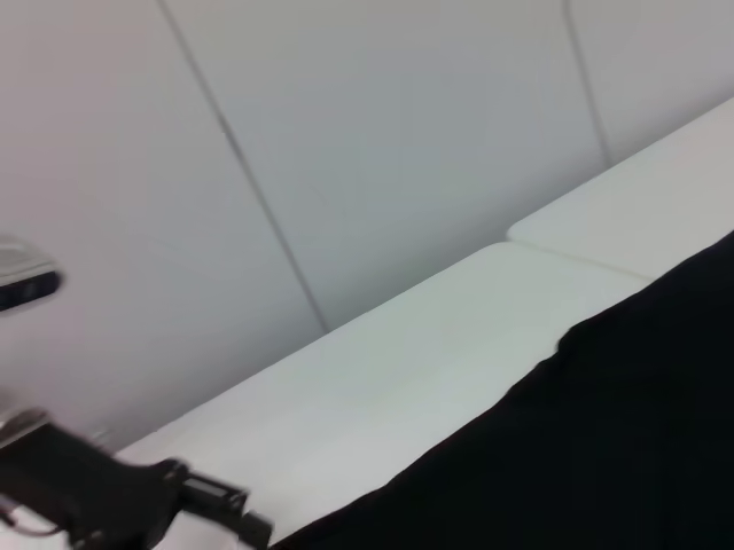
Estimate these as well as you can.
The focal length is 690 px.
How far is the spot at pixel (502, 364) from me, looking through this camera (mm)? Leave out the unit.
521

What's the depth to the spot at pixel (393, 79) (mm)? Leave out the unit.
711

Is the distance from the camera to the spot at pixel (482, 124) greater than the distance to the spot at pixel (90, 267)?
yes

